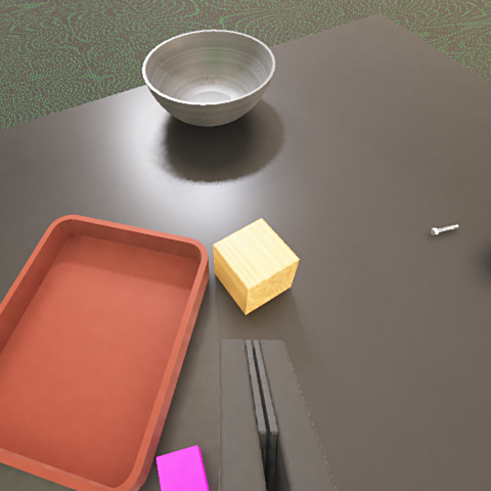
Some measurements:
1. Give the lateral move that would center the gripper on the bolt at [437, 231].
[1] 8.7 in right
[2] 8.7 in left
[1] 8.7 in right
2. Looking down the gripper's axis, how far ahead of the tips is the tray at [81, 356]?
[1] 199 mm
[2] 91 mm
[1] 199 mm
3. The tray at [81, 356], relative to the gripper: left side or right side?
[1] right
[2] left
[2] left
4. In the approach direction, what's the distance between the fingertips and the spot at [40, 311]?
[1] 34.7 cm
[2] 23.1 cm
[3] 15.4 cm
[2] 23.1 cm
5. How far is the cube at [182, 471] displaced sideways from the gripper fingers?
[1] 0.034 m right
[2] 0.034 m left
[2] 0.034 m left
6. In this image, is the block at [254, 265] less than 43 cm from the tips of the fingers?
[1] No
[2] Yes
[2] Yes
